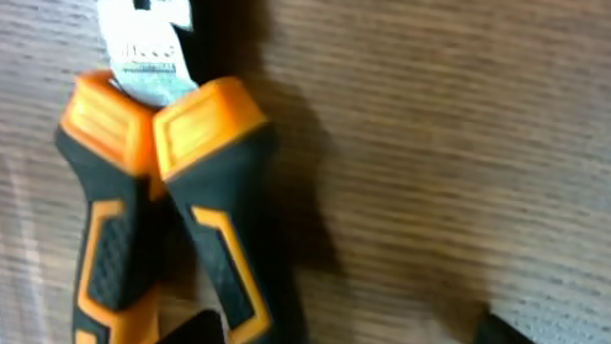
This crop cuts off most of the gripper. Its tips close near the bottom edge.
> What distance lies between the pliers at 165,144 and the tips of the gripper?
About 2.3 in.
